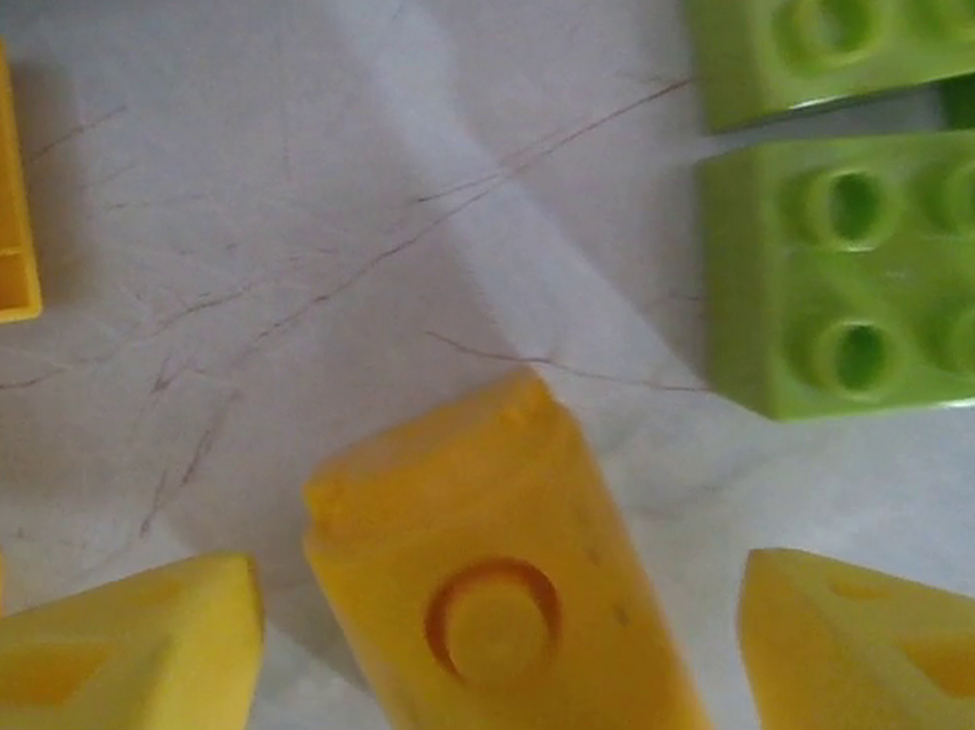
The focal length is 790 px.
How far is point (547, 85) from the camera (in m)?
0.102
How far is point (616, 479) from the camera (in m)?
0.107
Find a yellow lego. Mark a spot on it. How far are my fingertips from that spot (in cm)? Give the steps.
Where the fingertips would meet: at (499, 592), depth ≈ 9.3 cm
Yellow lego: at (495, 513), depth ≈ 7.6 cm
Forward = object depth - fingertip depth = 7.6 - 9.3 = -1.7 cm
Right of the fingertips ≈ -0.1 cm
Down from the fingertips ≈ -1.4 cm
Straight-line distance = sqrt(forward^2 + right^2 + down^2) = sqrt((-1.7)^2 + (-0.1)^2 + (-1.4)^2) = 2.2 cm
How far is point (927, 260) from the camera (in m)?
0.087
